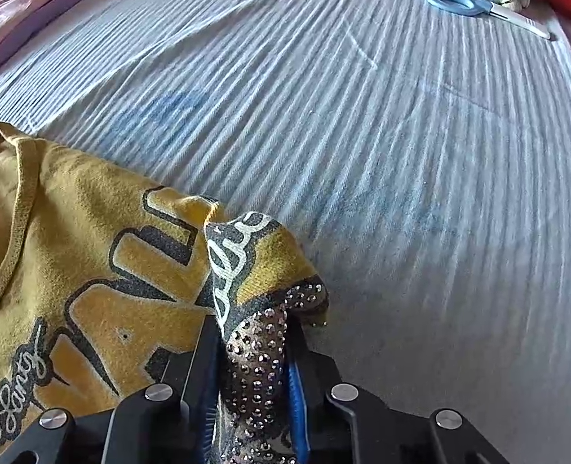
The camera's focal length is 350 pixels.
Can you tell how far the spot at (291, 264) is from the camera? Reply in plain English.
=> The camera is 10.5 centimetres from the spot at (291, 264).
Report the depth value at the spot at (472, 119). Reply in plain English.
=> I'd estimate 17.1 centimetres.
Quick one: depth of the spot at (500, 255)? Reply in plain English.
=> It's roughly 13.5 centimetres from the lens.
Relative to the camera, is the spot at (294, 396) nearer than the spot at (131, 92)? True or false?
=> True
From this vantage point, how far off is the spot at (230, 149)? Reply in plain English.
=> Looks like 17.4 centimetres.
